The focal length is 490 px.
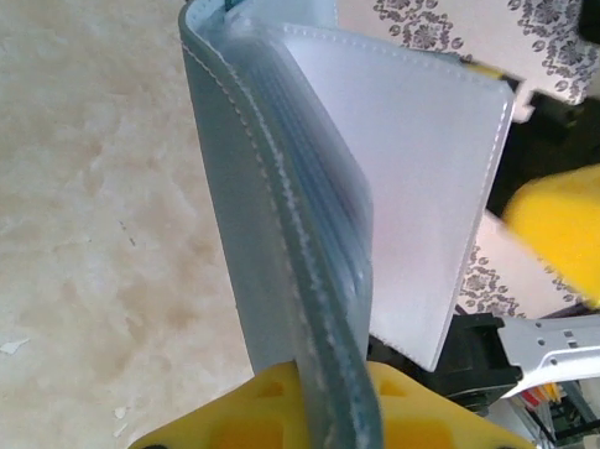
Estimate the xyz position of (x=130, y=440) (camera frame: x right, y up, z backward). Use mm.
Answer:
(-99, -127, -291)

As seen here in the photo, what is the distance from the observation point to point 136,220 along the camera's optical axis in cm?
37.6

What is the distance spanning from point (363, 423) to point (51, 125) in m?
0.364

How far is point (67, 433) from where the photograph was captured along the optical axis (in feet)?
0.877

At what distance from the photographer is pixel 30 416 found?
258 mm

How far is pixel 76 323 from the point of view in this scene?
301mm

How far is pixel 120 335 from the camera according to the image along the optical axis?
320 millimetres

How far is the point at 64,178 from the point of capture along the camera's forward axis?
13.52 inches

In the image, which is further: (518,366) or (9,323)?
(518,366)

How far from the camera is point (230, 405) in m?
0.076

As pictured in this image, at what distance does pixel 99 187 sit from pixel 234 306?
142 millimetres

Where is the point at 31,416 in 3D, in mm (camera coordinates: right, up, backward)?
(-139, -99, -258)

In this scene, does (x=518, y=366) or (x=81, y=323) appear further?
(x=518, y=366)

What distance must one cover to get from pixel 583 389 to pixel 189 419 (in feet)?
4.575

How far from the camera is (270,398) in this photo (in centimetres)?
7.8

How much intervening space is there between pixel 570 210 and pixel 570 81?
557mm

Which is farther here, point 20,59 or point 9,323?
point 20,59
